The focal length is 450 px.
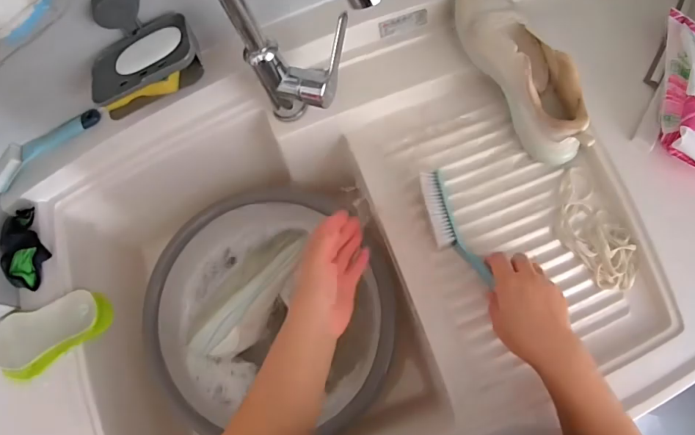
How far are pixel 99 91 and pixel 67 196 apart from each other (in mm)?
249

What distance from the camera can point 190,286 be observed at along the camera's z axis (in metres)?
0.690

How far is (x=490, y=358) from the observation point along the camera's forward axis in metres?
0.463

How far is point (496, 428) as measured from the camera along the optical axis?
42.9 cm

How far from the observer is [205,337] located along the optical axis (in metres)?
0.651

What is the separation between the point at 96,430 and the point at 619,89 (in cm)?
84.9

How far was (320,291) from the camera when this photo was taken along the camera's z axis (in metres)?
0.427

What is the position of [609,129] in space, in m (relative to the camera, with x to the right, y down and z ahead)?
(0.334, -0.121, 0.503)

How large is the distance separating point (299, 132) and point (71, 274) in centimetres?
39.3

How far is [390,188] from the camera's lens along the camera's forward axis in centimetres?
54.0

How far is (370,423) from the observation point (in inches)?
21.68

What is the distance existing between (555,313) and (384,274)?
0.238 meters

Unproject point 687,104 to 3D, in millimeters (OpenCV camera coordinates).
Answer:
(416, -152, 430)

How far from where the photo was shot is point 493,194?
0.516 metres

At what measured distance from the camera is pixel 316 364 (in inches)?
15.80

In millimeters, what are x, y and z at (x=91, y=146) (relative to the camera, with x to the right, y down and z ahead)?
(-379, -114, 588)
